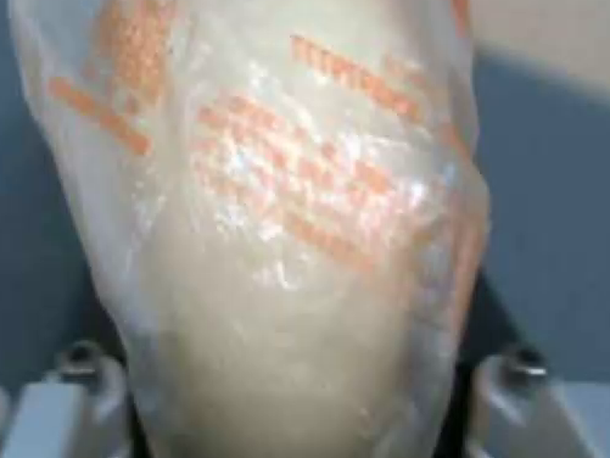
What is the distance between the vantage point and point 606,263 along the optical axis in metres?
0.18

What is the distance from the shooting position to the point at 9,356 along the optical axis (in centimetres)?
10.6

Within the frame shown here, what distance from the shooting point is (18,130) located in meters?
0.14

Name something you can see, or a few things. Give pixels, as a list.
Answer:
- bagged bun [276,229]

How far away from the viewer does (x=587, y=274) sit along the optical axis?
17.3 cm

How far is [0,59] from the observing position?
0.15 m

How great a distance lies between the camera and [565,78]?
0.764 feet

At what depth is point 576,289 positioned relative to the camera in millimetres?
168

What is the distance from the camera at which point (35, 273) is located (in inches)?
4.63
